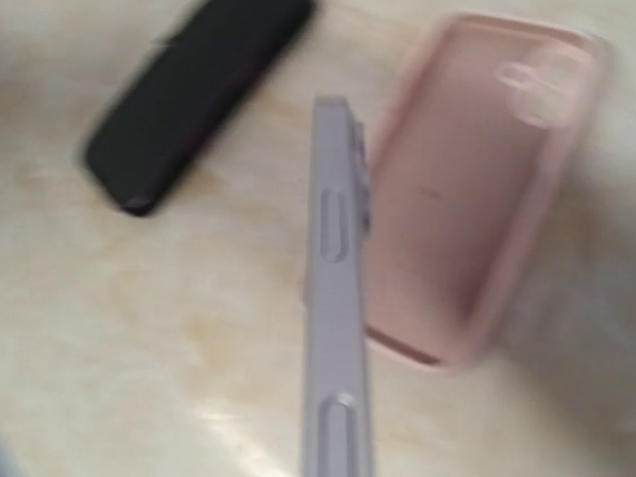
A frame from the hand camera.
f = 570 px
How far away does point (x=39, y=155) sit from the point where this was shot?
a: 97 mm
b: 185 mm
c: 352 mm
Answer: c
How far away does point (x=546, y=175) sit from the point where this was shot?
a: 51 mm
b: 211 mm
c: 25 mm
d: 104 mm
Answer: b
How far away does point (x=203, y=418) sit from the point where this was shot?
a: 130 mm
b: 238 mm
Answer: b
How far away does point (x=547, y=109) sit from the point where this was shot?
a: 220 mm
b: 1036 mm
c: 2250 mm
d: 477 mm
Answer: a
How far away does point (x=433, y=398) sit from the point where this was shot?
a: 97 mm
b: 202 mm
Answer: b
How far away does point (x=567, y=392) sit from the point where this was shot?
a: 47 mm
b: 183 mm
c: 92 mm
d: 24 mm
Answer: b
